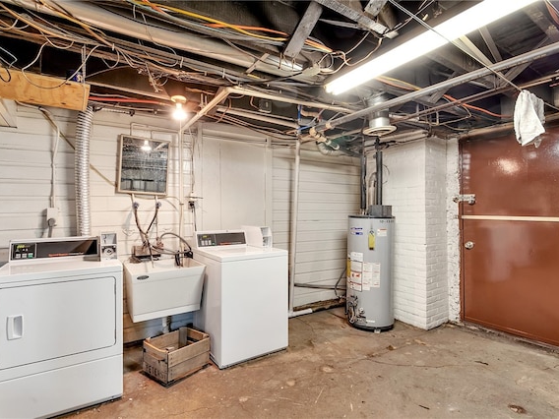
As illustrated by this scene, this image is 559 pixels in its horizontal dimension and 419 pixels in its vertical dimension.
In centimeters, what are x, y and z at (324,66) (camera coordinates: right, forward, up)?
(32, 212, 101)

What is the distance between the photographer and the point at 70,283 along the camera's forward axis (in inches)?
80.4

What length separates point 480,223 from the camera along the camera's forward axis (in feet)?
11.6

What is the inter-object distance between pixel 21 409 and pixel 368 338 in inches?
116

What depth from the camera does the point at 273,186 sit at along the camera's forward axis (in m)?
3.94

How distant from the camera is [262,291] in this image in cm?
280

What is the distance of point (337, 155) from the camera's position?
4.40 meters

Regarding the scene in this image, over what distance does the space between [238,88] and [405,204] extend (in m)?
2.55

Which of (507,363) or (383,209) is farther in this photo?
(383,209)

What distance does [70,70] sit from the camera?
2.22 metres

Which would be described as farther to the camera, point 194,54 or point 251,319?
point 251,319

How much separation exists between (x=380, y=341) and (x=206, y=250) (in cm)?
206

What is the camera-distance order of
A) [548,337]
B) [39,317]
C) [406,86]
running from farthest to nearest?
[548,337], [406,86], [39,317]

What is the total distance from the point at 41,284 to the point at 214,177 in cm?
193

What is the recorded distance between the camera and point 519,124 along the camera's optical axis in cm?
214

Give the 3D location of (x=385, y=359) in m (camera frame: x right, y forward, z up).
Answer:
(0.99, 2.81, -1.40)

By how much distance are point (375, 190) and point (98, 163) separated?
10.3ft

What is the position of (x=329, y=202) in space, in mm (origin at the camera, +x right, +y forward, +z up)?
(723, 4377, 108)

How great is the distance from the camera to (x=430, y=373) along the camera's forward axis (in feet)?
8.46

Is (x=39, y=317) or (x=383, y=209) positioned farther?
(x=383, y=209)

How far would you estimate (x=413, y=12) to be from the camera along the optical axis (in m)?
1.80

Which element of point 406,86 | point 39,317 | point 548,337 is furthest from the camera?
point 548,337

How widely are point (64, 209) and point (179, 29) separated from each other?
2.01 m
